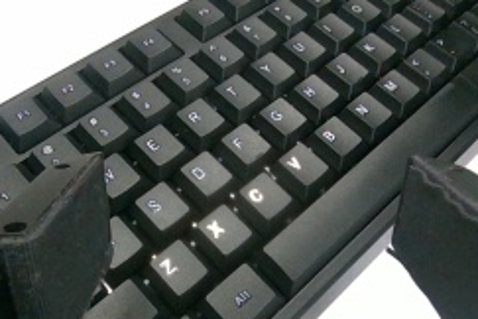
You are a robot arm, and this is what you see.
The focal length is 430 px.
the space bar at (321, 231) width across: 1.6 cm.
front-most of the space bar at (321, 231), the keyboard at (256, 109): The space bar.
